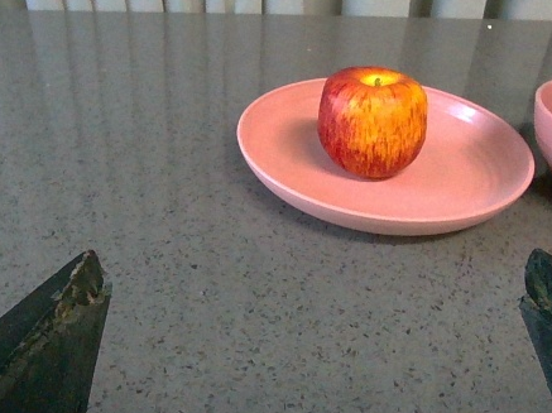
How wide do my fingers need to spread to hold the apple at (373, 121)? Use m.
Somewhere near 0.068 meters.
